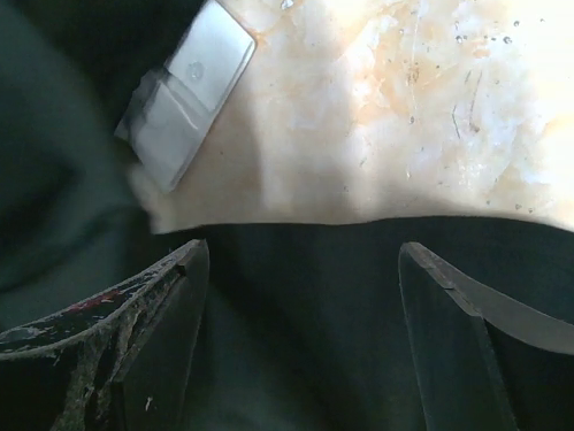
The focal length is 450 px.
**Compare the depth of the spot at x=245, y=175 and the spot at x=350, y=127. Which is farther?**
spot at x=245, y=175

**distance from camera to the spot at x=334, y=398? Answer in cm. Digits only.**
24.8

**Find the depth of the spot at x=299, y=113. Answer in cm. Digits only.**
25.4

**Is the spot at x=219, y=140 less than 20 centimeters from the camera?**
no

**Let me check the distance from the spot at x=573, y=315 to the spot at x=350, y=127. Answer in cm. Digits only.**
13.6

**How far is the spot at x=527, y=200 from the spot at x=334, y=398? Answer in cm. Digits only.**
14.4

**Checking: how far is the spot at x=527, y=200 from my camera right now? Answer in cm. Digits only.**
19.2

